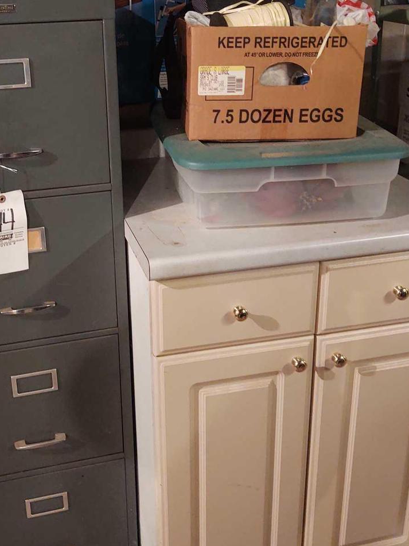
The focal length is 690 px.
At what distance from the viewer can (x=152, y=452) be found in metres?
1.43

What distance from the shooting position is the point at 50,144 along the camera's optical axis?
130cm

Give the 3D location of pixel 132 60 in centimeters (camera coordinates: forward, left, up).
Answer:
(165, 18, 53)

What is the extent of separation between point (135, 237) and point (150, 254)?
10cm

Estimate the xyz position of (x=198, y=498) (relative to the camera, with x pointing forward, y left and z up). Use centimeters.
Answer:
(147, 2, -47)

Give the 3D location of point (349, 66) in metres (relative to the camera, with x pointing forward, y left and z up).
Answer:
(1.32, -0.28, 0.40)

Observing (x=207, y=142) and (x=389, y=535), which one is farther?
(x=389, y=535)

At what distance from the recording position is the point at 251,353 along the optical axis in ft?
4.49

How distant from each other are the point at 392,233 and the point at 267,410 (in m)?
0.44

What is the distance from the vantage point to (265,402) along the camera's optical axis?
1431 mm

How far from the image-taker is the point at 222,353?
135 centimetres

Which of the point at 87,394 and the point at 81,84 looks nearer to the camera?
the point at 81,84

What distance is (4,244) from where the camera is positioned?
52.4 inches

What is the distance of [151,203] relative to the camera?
1.48m

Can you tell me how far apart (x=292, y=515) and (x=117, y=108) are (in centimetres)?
96

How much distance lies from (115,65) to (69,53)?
91 mm

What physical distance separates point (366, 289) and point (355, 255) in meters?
0.09

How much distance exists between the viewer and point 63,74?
1.25 meters

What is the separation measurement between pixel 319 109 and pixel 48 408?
86 centimetres

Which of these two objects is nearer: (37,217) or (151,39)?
(37,217)

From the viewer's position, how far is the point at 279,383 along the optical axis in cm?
143
